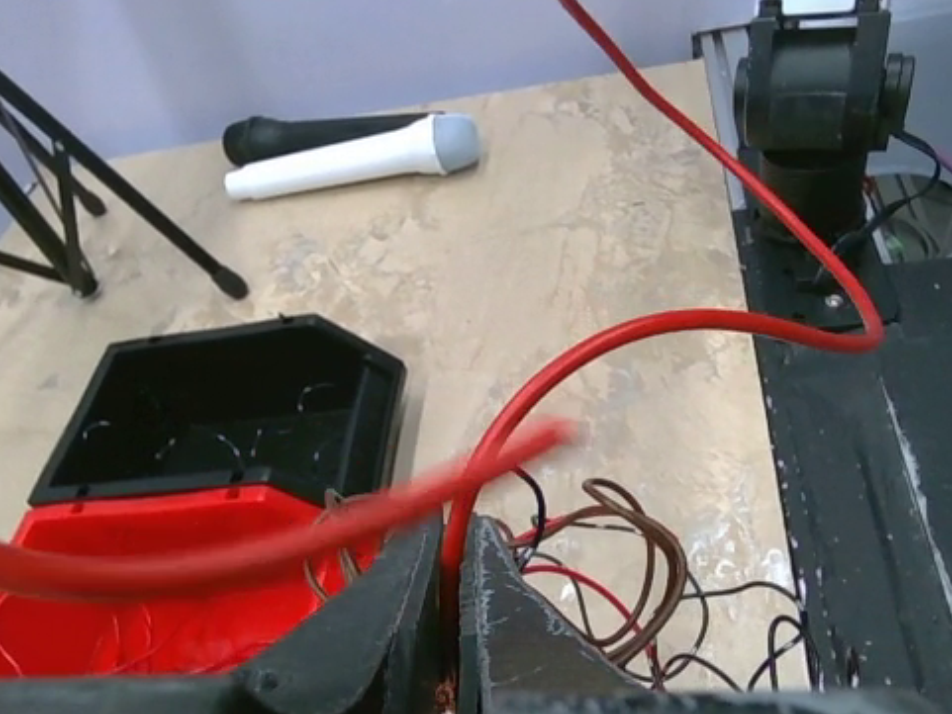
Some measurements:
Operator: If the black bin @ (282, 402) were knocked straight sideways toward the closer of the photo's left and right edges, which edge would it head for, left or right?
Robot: left
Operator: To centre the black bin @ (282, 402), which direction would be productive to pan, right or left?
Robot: left
